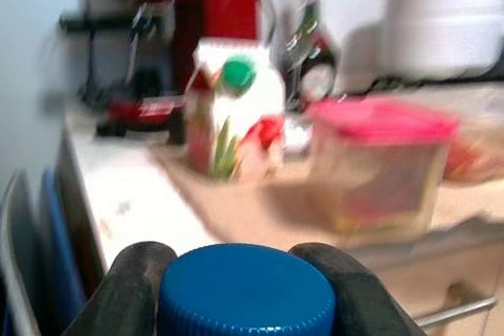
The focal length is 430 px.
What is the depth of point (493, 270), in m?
0.376
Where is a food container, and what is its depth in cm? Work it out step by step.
Pixel: (380, 150)
Opposite edges: (313, 158), (440, 177)
Apparent size = √((440 − 313)² + (177 − 158)²) = 128 px
Physical size ≈ 7.3 cm
Depth = focal length × physical size ÷ apparent size = 430 × 7.3 ÷ 128 = 24.5 cm
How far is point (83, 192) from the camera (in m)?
0.360
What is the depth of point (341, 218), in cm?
25.3
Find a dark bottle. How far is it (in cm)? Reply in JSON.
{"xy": [311, 61], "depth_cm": 72.6}
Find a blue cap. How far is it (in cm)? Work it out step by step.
Pixel: (246, 314)
Opposite edges: (158, 309), (331, 330)
Apparent size = √((331 − 158)² + (330 − 309)²) = 174 px
Physical size ≈ 2.8 cm
Depth = focal length × physical size ÷ apparent size = 430 × 2.8 ÷ 174 = 6.9 cm
